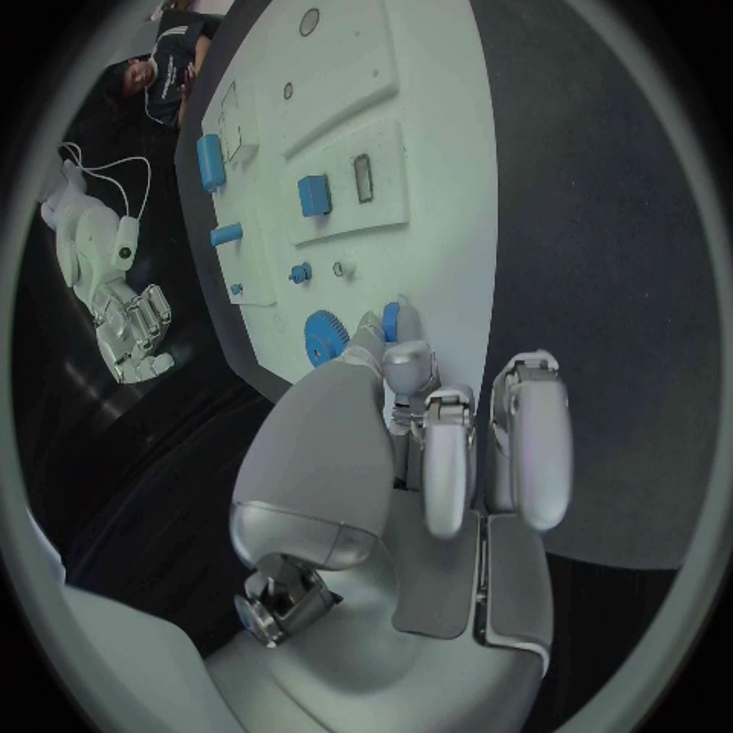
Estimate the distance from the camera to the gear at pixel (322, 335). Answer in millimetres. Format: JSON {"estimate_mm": 194}
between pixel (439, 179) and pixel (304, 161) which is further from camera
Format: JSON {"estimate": "pixel (304, 161)"}
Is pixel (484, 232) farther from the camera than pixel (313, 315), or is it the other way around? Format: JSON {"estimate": "pixel (313, 315)"}
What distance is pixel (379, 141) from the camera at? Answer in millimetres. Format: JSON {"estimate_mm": 97}
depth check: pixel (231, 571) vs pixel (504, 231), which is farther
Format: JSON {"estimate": "pixel (231, 571)"}
